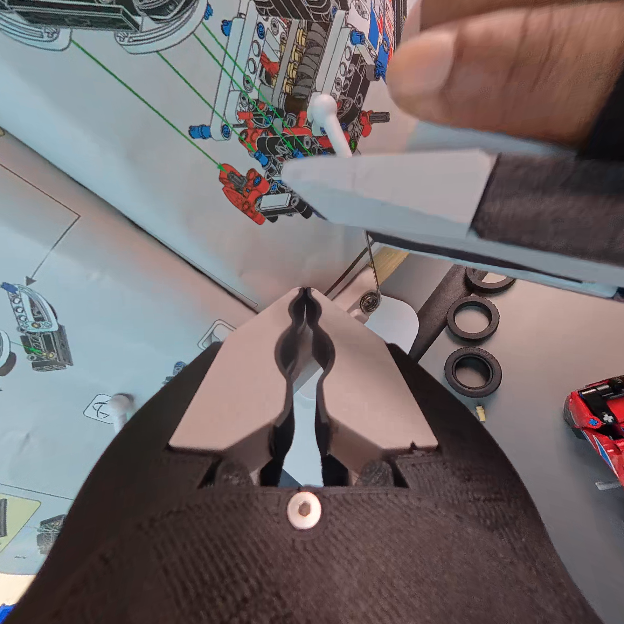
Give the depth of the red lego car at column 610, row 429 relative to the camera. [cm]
Roughly 18.8 cm.
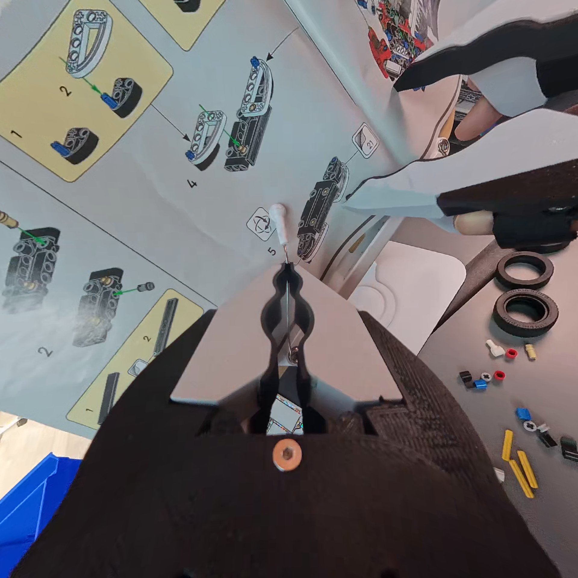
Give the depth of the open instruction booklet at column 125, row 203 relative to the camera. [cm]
Roughly 11.6 cm.
